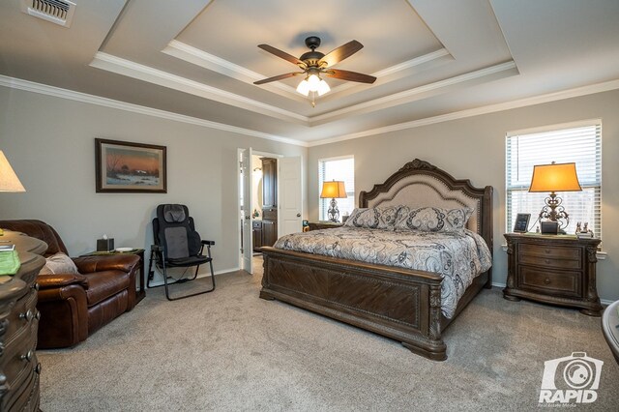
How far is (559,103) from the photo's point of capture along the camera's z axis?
3576 millimetres

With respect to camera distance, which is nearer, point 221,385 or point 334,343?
point 221,385

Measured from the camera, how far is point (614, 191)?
3.27 meters

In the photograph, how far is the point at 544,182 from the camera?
329 cm

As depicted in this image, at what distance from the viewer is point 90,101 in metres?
3.64

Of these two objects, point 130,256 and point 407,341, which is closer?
point 407,341

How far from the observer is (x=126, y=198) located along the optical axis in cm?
398

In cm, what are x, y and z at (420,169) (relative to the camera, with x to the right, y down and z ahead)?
(171, -56, 462)

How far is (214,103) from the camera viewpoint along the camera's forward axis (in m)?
3.87

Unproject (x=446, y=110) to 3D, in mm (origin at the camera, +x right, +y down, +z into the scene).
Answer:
(1924, -1339, 4215)

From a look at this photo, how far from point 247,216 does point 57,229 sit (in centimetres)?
239

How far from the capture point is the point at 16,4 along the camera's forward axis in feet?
6.59

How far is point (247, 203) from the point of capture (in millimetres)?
4898

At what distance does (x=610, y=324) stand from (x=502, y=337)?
78.1 inches

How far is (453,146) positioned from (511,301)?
219 cm

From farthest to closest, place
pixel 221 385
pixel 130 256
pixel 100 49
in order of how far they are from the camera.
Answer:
pixel 130 256 → pixel 100 49 → pixel 221 385

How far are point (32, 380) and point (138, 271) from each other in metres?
3.06

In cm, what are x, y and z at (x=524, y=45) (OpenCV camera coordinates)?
(182, -135, 254)

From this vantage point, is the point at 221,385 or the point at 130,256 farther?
the point at 130,256

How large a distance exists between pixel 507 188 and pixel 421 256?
7.64 feet

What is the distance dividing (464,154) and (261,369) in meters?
3.85

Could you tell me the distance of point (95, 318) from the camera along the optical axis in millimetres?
2633

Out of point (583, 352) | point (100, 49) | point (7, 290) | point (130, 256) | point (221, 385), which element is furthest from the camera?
point (130, 256)
